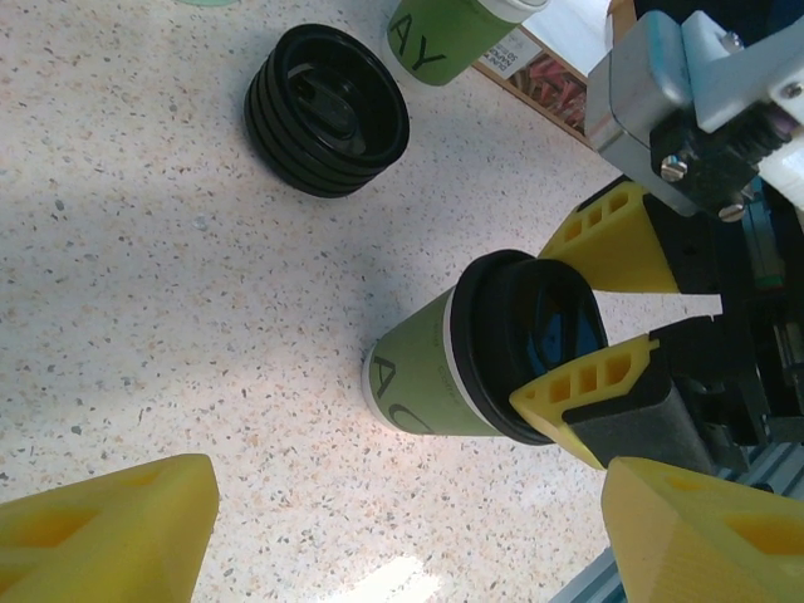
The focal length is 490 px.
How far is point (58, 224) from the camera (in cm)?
22.6
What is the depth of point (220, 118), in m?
0.290
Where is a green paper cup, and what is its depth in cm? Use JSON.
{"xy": [520, 314], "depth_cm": 19.6}
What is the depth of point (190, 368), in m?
0.239
